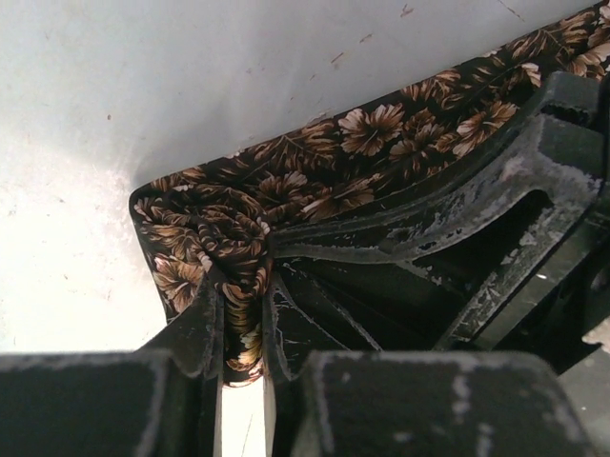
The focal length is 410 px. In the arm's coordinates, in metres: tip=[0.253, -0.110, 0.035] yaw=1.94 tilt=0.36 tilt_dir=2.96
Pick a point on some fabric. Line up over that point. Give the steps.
Fabric: pixel (209, 211)
Where the gripper would land: (235, 234)
Gap right in the picture ≈ -0.012 m
Gap up in the picture ≈ 0.023 m
Picture right, in the arm's axes = (cos(yaw), sin(yaw)) = (cos(1.94), sin(1.94)) = (-0.361, 0.933)
Picture up, in the arm's axes = (-sin(yaw), cos(yaw)) = (-0.933, -0.361)
Move = gap right × picture right + gap up × picture up = -0.012 × (-0.361, 0.933) + 0.023 × (-0.933, -0.361) = (-0.017, -0.019) m
Target = tip + move = (0.253, -0.110) + (-0.017, -0.019) = (0.236, -0.129) m
Length of the move = √((-0.017)² + (-0.019)²) = 0.025 m
Already lined up (within 0.02 m)? 0.025 ≥ 0.02, so no
